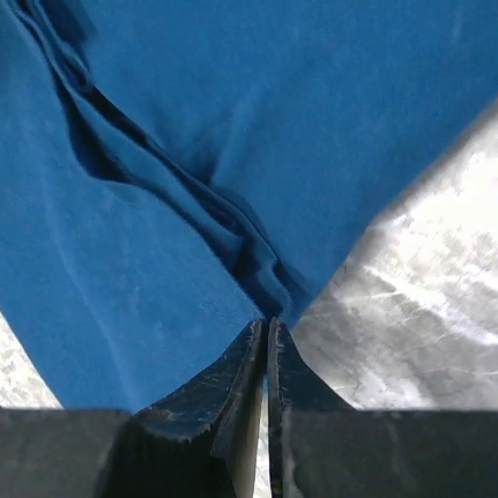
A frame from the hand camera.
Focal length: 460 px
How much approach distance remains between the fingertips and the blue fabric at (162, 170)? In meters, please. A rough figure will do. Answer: about 0.07 m
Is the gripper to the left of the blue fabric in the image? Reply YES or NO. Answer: NO
